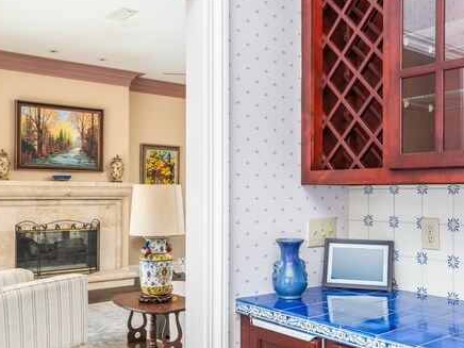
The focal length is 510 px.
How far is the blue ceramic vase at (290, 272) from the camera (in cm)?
184.7
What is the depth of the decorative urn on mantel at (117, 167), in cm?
698.0
